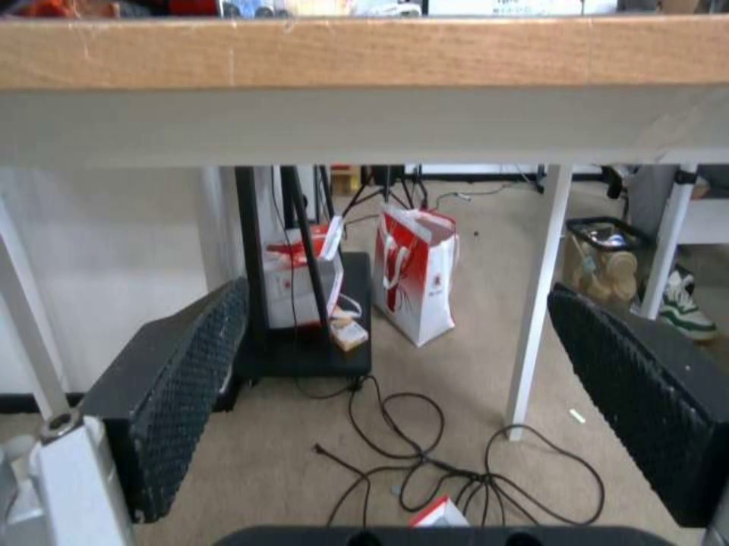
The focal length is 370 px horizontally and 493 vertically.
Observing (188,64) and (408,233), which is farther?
(408,233)

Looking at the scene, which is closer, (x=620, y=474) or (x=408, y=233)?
(x=620, y=474)

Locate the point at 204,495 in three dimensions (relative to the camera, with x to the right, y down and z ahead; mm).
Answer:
(-375, 382, 852)

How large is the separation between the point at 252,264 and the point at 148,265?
256 mm

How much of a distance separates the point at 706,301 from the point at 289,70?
1842 millimetres

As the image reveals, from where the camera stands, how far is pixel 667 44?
156mm

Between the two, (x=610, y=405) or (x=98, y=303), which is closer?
(x=610, y=405)

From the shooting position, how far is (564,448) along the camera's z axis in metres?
0.931

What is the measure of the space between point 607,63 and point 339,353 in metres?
1.022

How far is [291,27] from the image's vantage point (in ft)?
0.517

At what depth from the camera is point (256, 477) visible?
89.1cm

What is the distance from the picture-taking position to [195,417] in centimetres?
8.6

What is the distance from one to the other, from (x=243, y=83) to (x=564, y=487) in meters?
0.952

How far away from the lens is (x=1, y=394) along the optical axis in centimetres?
102.7

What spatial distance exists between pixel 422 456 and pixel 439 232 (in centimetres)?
55.5

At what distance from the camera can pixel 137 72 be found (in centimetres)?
16.6

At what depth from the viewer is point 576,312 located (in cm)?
10.5

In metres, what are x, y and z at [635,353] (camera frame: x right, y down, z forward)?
(0.064, 0.013, 0.087)

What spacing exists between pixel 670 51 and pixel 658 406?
139mm

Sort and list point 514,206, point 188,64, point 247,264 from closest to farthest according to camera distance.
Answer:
point 188,64 < point 247,264 < point 514,206

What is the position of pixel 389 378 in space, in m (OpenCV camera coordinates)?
(0.074, 0.240, 1.163)

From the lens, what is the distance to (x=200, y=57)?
6.43 inches

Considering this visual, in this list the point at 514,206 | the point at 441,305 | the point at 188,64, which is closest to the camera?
the point at 188,64
